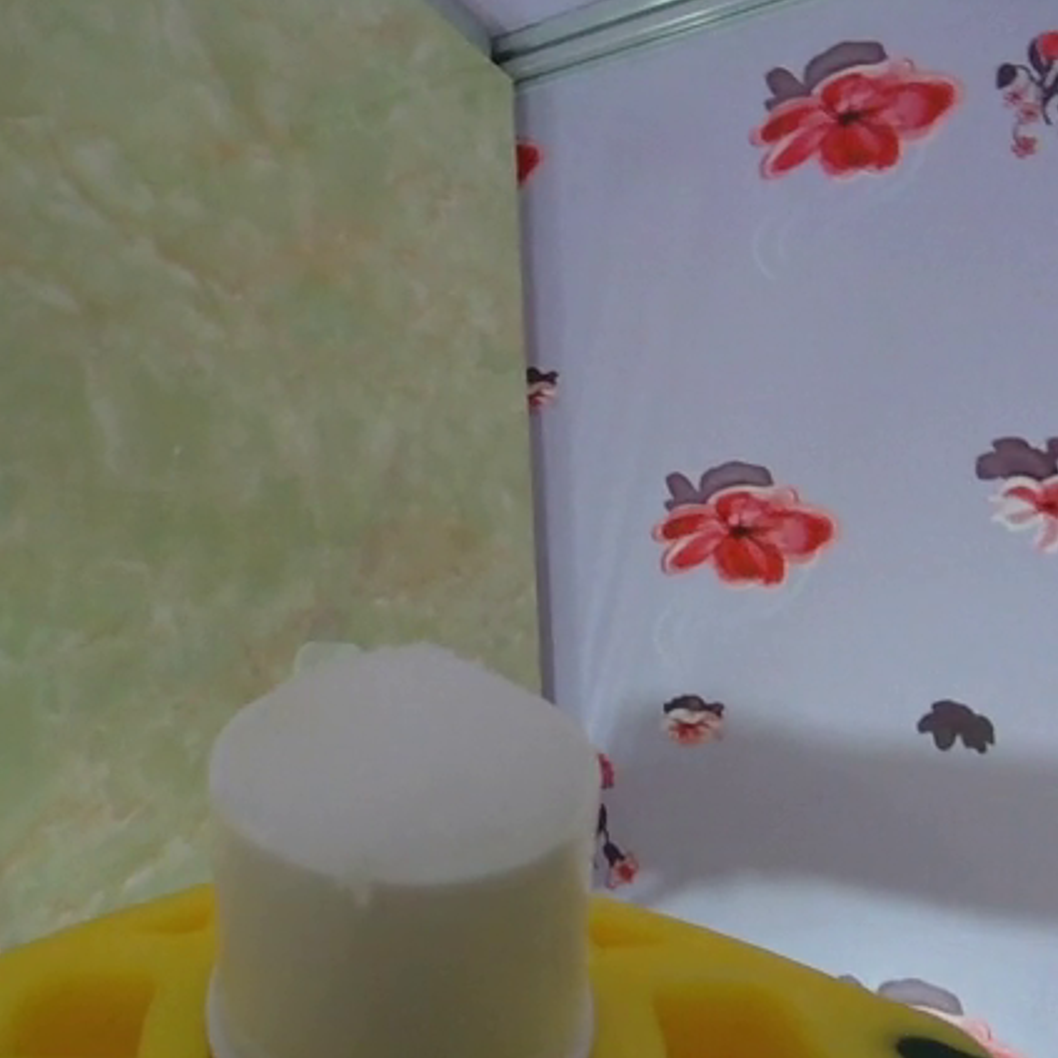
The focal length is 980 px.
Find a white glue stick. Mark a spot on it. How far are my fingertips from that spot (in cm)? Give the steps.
Where the fingertips would meet: pixel (400, 869), depth ≈ 9.5 cm
White glue stick: pixel (402, 1019), depth ≈ 5.5 cm
Ahead = object depth − fingertip depth = 5.5 − 9.5 = -4.0 cm
Right of the fingertips ≈ 0.0 cm
Down from the fingertips ≈ -0.4 cm
Distance = √(ahead² + right² + down²) = √((-4.0)² + 0.0² + (-0.4)²) = 4.0 cm
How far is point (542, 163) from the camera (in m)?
0.742
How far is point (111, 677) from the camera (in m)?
0.368
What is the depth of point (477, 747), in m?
0.062
